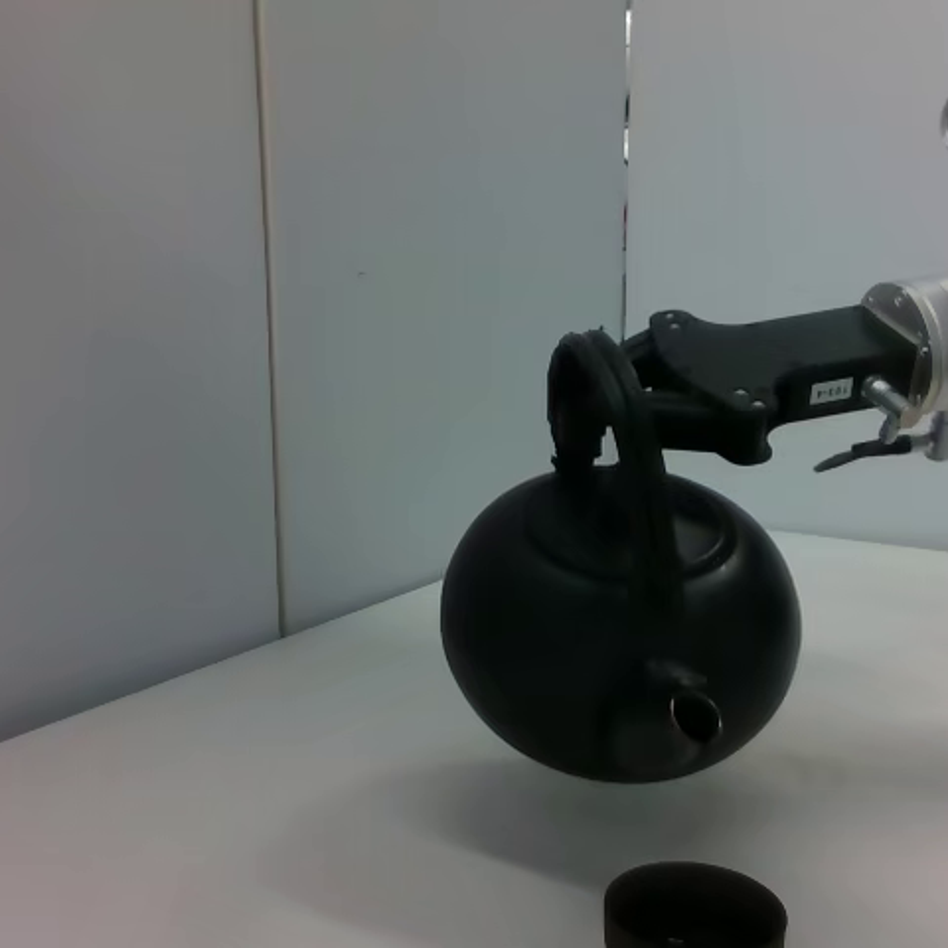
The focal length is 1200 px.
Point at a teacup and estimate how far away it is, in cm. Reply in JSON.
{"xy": [694, 909], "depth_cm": 37.6}
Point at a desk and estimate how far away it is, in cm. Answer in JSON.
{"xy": [202, 790], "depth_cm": 50.4}
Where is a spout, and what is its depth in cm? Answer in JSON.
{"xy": [682, 708], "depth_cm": 36.3}
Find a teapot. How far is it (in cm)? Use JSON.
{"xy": [621, 632], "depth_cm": 37.6}
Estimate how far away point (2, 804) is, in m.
0.49
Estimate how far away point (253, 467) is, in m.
0.68
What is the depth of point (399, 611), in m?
0.76
